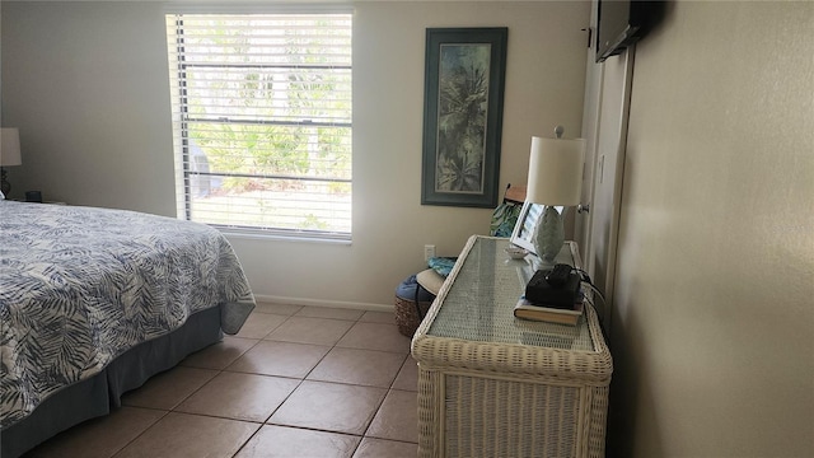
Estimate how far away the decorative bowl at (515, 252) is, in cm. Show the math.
Edge pixels: (505, 248), (526, 256)
Actual size ≈ 9.3 cm
Apparent size = √((526 − 505)² + (256 − 248)²) = 22 px
Focal length ≈ 570 px
Depth = focal length × actual size ÷ apparent size = 570 × 9.3 ÷ 22 = 241.0 cm
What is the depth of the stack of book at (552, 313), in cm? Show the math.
Edge pixels: (513, 311), (582, 312)
Actual size ≈ 19.4 cm
Apparent size = √((582 − 513)² + (312 − 311)²) = 69 px
Depth = focal length × actual size ÷ apparent size = 570 × 19.4 ÷ 69 = 160.3 cm
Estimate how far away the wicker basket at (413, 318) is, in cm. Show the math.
Edge pixels: (411, 301), (411, 338)
Actual size ≈ 22.1 cm
Apparent size = 338 − 301 = 37 px
Depth = focal length × actual size ÷ apparent size = 570 × 22.1 ÷ 37 = 340.5 cm
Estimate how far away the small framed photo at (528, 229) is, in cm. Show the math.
Edge pixels: (531, 203), (522, 248)
Actual size ≈ 18.9 cm
Apparent size = √((531 − 522)² + (248 − 203)²) = 46 px
Depth = focal length × actual size ÷ apparent size = 570 × 18.9 ÷ 46 = 234.2 cm
